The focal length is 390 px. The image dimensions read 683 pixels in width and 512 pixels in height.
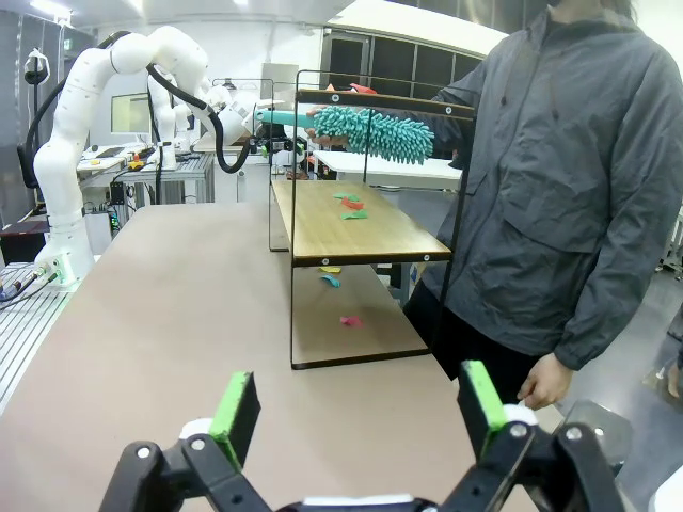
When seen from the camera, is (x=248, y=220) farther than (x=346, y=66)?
No

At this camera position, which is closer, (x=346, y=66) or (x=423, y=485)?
(x=423, y=485)

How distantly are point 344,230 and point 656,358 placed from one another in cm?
252.6

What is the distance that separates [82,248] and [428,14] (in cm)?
702.4

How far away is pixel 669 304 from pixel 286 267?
3.566m

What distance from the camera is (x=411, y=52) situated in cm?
624.3

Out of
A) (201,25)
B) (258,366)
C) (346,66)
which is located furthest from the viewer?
(346,66)

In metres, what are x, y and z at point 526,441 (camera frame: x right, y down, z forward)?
(0.048, 0.045, 0.085)

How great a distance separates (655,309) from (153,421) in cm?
353.7

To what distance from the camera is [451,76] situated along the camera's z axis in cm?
659.0

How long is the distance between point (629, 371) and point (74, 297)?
8.320ft

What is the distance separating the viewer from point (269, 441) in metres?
0.382

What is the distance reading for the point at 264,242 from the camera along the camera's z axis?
35.08 inches

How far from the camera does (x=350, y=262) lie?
0.451m

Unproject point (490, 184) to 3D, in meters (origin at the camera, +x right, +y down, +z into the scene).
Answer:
(0.243, -0.134, 0.590)

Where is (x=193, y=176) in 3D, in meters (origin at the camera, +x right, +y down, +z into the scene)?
(-0.921, -0.554, 2.219)

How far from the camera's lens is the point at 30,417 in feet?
1.090

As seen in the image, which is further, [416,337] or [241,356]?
[416,337]

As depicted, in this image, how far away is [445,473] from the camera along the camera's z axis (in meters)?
0.354

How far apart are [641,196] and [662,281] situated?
155.23 inches

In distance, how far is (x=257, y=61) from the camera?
5746 mm

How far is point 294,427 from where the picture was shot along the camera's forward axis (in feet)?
1.324

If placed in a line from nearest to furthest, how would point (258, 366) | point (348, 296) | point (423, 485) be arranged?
point (423, 485)
point (258, 366)
point (348, 296)
